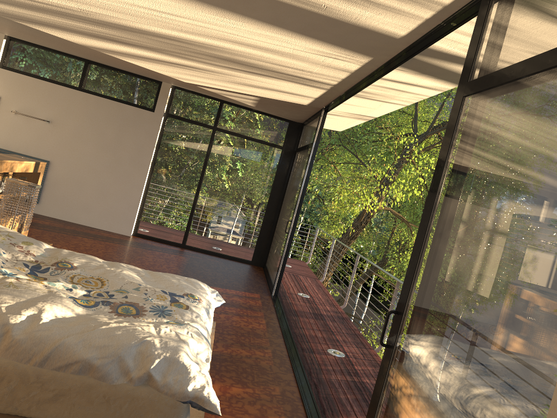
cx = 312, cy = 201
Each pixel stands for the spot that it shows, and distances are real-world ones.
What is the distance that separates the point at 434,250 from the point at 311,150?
4286 mm

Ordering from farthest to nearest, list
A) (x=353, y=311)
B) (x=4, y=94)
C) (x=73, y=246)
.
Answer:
(x=353, y=311) → (x=4, y=94) → (x=73, y=246)

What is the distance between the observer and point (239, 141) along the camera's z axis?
786 centimetres

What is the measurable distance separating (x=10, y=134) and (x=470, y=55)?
7297 millimetres

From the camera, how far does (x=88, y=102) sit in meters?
7.36

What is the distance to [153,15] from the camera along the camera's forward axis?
10.1 feet

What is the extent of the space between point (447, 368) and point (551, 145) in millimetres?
806

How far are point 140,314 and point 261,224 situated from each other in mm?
5536

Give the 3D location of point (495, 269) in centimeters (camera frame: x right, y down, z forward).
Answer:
(58, 21, 152)

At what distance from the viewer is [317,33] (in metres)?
3.04

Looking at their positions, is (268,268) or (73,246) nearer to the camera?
(73,246)

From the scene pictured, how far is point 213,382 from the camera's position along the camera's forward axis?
325 cm

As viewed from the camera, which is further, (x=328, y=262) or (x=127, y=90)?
(x=328, y=262)

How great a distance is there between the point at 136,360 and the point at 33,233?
488cm

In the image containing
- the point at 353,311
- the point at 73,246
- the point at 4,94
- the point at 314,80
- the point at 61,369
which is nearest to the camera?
the point at 61,369

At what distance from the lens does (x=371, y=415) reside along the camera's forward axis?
214 cm

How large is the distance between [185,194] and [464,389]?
6.78 metres

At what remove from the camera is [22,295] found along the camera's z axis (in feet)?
7.08

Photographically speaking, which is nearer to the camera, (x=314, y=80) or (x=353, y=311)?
(x=314, y=80)

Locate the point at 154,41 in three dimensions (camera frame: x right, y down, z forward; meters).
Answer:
(-1.21, -1.24, 3.71)

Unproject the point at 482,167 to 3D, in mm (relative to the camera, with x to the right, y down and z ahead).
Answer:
(627, -125, 1772)

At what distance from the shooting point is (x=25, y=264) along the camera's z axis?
2.75 meters

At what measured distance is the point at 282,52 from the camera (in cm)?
361
